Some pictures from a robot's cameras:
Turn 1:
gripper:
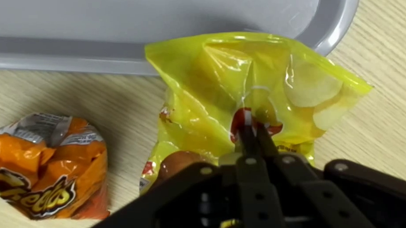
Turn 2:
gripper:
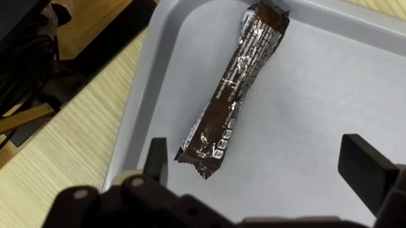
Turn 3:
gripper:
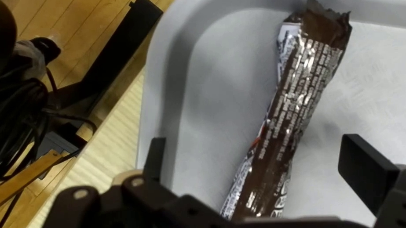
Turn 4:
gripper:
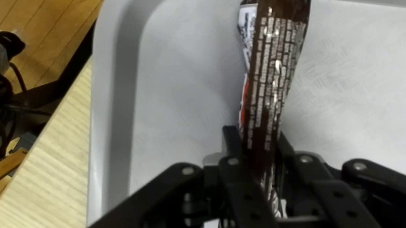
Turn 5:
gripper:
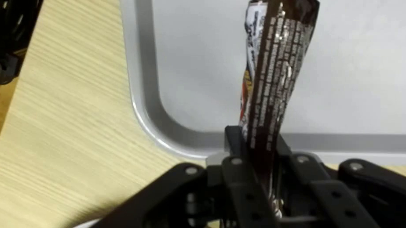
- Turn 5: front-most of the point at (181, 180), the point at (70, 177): the point at (181, 180)
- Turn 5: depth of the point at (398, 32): 23.9 cm
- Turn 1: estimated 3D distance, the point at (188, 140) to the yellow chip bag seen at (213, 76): 3.6 cm
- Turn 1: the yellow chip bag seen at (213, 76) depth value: 16.9 cm
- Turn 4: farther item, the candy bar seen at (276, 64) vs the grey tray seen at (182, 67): the grey tray
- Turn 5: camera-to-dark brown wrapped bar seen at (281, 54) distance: 13.3 cm
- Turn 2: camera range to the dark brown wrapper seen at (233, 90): 22.2 cm
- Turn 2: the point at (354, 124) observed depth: 25.6 cm
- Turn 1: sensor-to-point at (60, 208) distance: 19.8 cm
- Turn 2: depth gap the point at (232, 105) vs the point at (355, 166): 7.8 cm
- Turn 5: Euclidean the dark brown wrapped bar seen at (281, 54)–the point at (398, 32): 15.7 cm
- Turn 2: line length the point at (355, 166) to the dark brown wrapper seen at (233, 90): 9.8 cm
